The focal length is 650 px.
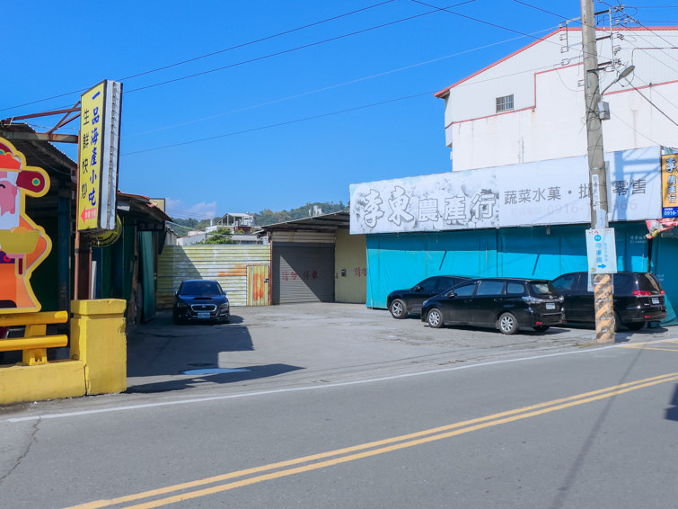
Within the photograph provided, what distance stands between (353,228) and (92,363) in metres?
20.0

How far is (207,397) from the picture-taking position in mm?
8536

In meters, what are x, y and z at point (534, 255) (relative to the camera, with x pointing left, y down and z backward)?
(-6.70, 0.05, -22.21)

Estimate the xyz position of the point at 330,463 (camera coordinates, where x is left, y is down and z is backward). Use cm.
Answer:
(7, 179, -559)

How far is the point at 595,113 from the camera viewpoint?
15.8 meters

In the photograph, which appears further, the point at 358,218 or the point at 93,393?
the point at 358,218

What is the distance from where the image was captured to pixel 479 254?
24.0 metres

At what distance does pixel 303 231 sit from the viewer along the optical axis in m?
33.4

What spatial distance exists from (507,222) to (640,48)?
1758 cm

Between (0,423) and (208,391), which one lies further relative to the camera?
(208,391)

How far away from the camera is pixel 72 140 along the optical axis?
899 cm

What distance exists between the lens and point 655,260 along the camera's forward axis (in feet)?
63.2

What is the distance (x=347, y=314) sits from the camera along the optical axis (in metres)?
25.6

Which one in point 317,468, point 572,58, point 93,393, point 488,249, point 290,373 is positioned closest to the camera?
point 317,468

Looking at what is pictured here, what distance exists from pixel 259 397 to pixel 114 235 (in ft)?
19.6

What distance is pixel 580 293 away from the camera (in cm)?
1876

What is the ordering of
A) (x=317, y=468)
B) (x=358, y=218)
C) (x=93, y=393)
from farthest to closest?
(x=358, y=218), (x=93, y=393), (x=317, y=468)

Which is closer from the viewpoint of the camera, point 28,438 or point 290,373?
point 28,438

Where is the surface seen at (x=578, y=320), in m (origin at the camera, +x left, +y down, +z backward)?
(-6.96, 1.92, -18.85)

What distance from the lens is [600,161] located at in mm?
15585

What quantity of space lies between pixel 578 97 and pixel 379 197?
14701 millimetres

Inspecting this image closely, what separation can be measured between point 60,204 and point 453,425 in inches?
356

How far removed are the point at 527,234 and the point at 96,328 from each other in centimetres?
1690
